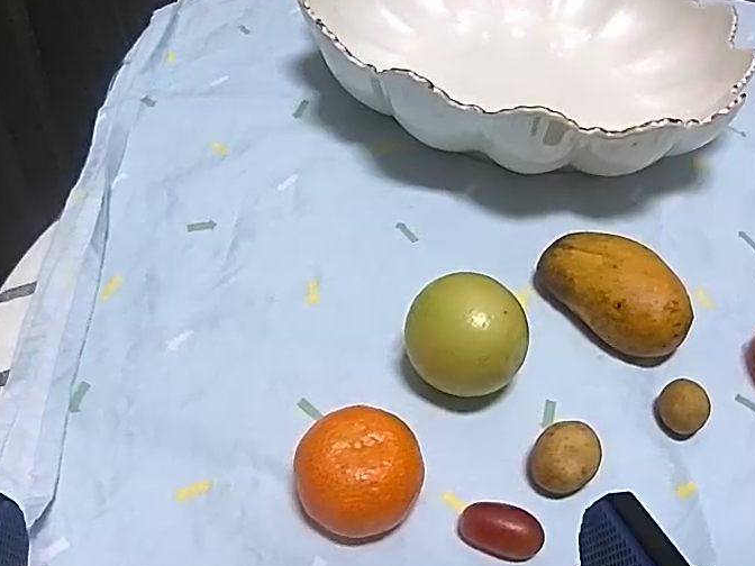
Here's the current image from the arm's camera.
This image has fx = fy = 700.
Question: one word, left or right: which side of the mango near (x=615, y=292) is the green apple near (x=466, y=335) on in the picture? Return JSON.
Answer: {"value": "left"}

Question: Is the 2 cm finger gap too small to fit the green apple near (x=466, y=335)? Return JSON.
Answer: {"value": true}

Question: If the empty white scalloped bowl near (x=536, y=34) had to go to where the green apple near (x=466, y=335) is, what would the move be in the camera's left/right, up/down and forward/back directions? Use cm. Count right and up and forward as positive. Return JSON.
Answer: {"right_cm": -11.0, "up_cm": -20.5, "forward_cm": -20.9}

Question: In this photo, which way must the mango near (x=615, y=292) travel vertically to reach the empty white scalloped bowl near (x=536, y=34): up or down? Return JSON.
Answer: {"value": "up"}

